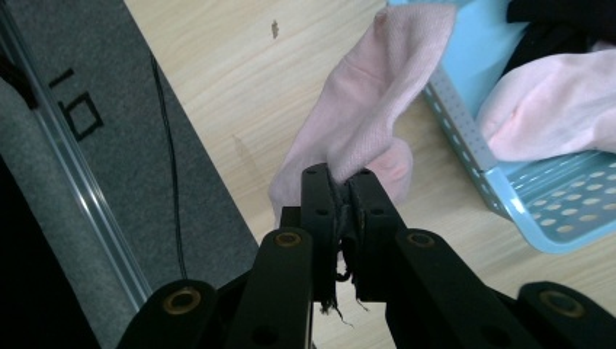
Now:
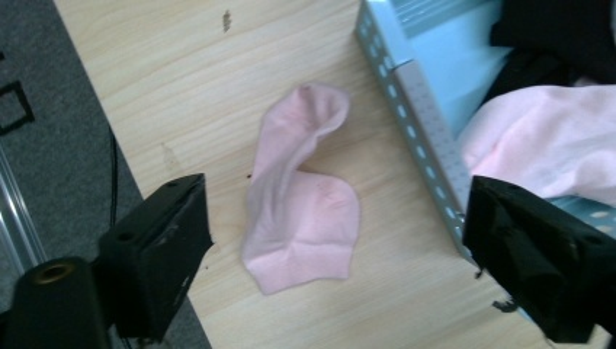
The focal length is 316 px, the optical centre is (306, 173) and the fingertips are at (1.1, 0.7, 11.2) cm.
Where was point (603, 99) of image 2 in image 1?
[613, 61]
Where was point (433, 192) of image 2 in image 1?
[461, 157]
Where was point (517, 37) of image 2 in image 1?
[532, 12]
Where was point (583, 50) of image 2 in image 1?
[596, 16]
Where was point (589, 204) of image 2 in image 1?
[608, 156]
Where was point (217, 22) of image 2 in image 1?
[267, 31]
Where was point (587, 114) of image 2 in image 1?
[599, 76]
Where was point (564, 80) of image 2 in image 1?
[582, 45]
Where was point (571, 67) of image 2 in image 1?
[588, 32]
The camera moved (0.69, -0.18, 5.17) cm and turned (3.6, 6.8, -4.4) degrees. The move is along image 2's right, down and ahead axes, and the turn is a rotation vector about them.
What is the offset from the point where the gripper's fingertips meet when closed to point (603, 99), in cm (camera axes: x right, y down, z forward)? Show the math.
Same point in image 1: (613, 61)
Lens distortion: small
With the camera's turn undone = (613, 61) rotated by (-3.6, -6.8, 4.4) degrees = (549, 112)
Shift in x = 549 - 603 = -54 px
Pixels from centre = 549 - 306 = 243 px
Depth = (focal length * move right - pixels from centre * move ahead) / shift = (316 * 0.69 - 243 * 5.17) / (-54) = (218.04 - 1256.31) / (-54) = -1038.27 / (-54) = 19.2 cm
Right of the camera ≈ 18.3 cm
Down from the camera ≈ -4.6 cm
Offset = (right, down, depth) - fingertips = (18.3, -4.6, 19.2) - (1.1, 0.7, 11.2) = (17.2, -5.3, 8.0) cm
Would the fingertips close on that exact spot? no
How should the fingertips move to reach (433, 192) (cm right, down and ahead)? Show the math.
Same point in image 1: (461, 157)
Lens distortion: small
With the camera's turn undone = (461, 157) rotated by (-3.6, -6.8, 4.4) degrees = (417, 187)
Shift in x = 417 - 433 = -16 px
Pixels from centre = 417 - 306 = 111 px
Depth = (focal length * move right - pixels from centre * move ahead) / shift = (316 * 0.69 - 111 * 5.17) / (-16) = (218.04 - 573.87) / (-16) = -355.83 / (-16) = 22.2 cm
Right of the camera = (x - centre x) * depth / focal length = (433 - 306) * 22.2 / 316 = 8.9 cm
Down from the camera = (y - centre y) * depth / focal length = (192 - 173) * 22.2 / 316 = 1.3 cm
Offset = (right, down, depth) - fingertips = (8.9, 1.3, 22.2) - (1.1, 0.7, 11.2) = (7.8, 0.6, 11.0) cm
Would the fingertips close on that exact spot? no
